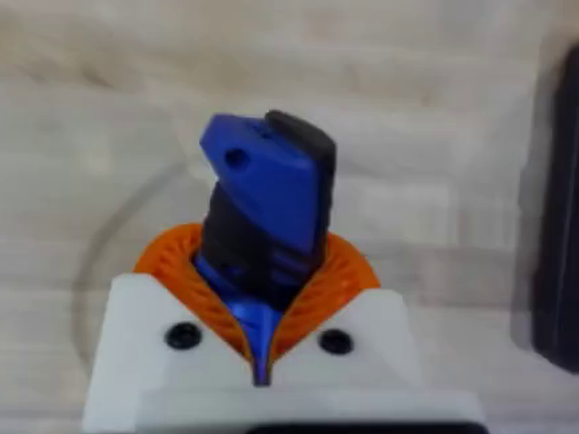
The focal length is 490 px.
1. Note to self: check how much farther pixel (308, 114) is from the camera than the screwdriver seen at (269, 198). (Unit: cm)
About 20.5 cm
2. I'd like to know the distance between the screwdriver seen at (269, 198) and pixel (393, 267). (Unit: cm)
About 24.1 cm
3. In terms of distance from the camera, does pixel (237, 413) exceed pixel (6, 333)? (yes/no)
No
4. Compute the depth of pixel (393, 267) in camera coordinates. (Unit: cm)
About 38.6 cm
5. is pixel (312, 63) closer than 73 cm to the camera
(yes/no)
Yes
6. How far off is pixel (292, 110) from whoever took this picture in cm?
About 36.8 cm
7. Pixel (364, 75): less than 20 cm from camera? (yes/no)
No
